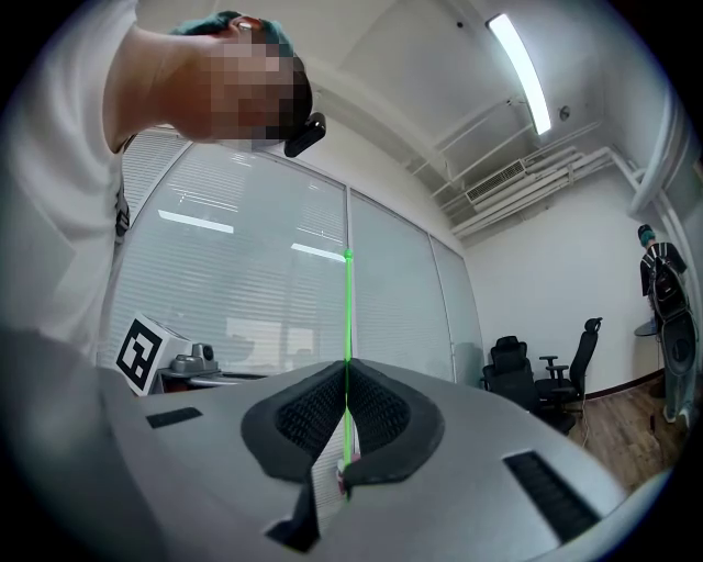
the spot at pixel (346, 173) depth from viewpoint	127.4 cm
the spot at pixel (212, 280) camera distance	54.8 cm
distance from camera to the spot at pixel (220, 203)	64.1 cm
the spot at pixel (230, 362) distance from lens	49.6 cm
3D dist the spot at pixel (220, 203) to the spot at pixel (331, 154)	106.5 cm
